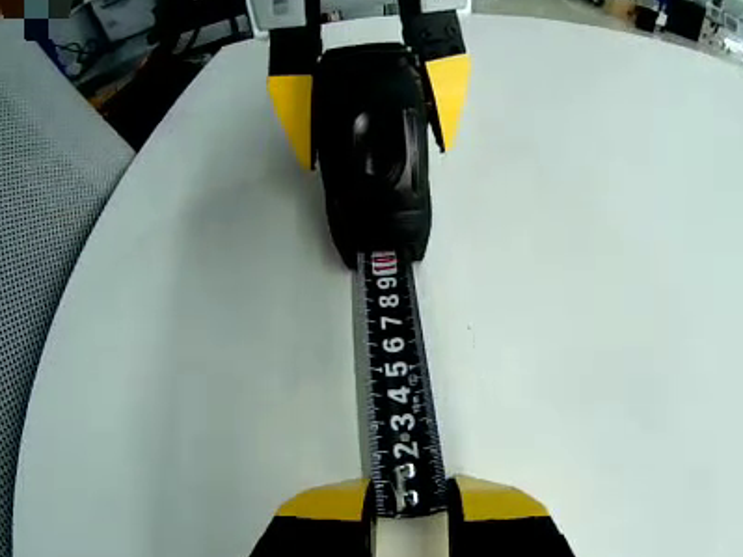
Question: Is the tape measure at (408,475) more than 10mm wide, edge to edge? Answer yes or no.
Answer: yes

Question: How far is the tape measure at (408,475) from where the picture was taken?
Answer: 113mm

